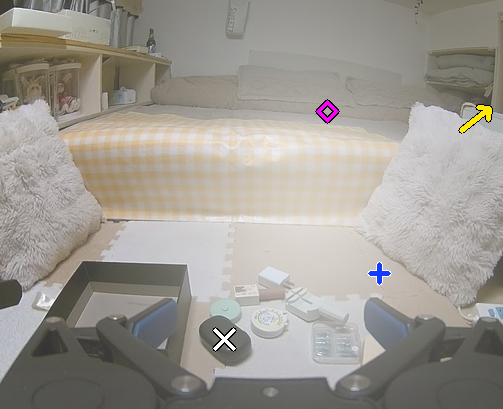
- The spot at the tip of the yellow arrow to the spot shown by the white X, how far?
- It comes to 1.994 meters.
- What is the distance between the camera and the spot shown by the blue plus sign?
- Somewhere near 0.538 meters.
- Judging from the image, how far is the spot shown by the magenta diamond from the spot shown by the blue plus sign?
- Around 1.319 meters, point to point.
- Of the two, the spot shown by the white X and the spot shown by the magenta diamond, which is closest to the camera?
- Pretty sure it's the spot shown by the white X.
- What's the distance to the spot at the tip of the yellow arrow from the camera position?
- Roughly 1.308 meters.
